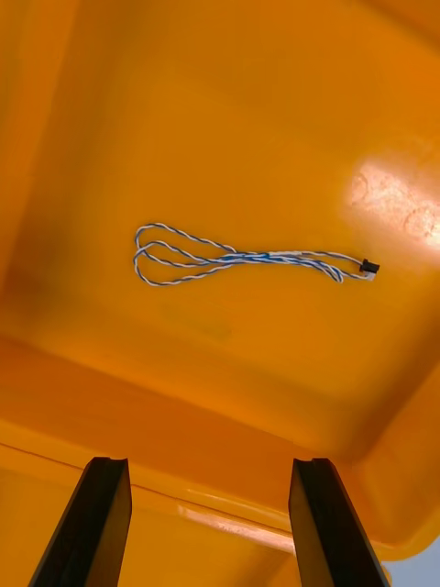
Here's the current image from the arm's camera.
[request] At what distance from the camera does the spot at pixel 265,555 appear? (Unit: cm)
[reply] Depth: 33.8 cm.
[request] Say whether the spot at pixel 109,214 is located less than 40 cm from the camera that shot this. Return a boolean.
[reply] True
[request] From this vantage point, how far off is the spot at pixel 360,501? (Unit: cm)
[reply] Maybe 27.2 cm.
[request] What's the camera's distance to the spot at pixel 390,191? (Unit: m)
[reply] Roughly 0.221 m from the viewpoint.
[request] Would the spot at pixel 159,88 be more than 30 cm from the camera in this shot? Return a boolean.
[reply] False
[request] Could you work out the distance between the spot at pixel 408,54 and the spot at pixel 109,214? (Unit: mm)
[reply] About 190 mm, straight-line.
